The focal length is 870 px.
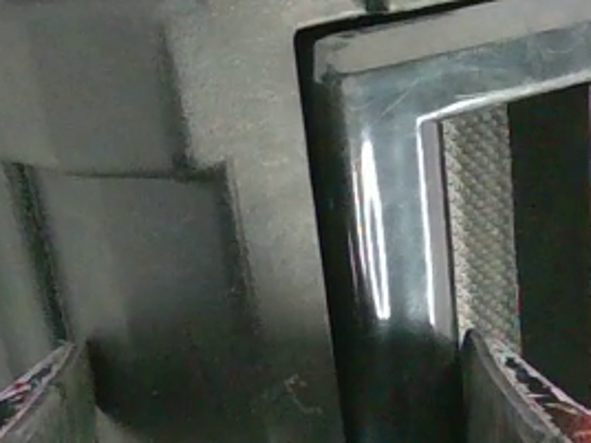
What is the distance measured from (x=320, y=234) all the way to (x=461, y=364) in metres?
0.03

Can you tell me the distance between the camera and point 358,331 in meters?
0.12

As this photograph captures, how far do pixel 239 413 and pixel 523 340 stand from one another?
68 millimetres

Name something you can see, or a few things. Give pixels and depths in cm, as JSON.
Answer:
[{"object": "handle", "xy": [393, 377], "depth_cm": 12.9}]

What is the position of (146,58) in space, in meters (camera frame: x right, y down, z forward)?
(-0.019, -0.021, 0.110)

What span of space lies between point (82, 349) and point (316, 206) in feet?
0.15

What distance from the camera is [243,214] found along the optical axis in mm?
113

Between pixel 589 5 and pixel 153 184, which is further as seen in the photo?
pixel 589 5

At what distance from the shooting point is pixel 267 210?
11.5cm

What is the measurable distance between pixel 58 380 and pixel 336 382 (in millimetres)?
40

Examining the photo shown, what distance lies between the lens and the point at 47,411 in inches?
4.33

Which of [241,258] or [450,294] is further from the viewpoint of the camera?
[450,294]

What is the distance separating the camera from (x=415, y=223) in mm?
128

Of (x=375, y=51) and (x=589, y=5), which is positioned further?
(x=589, y=5)

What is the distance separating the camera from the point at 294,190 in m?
0.12

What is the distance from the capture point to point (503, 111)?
155 millimetres

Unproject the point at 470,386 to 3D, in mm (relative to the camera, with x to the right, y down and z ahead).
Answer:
(27, 25, 130)

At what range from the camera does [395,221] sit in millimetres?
125
